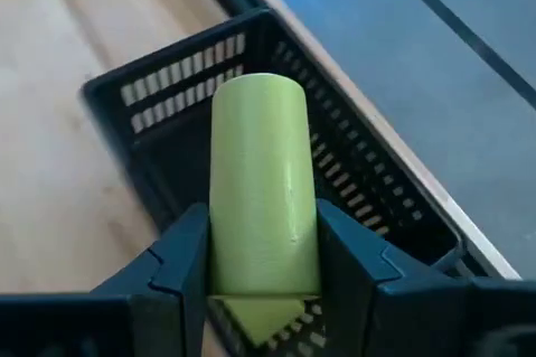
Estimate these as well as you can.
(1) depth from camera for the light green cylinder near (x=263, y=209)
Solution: Somewhere near 9.3 cm.
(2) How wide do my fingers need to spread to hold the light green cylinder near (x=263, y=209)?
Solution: About 2.8 cm, judging by the image.
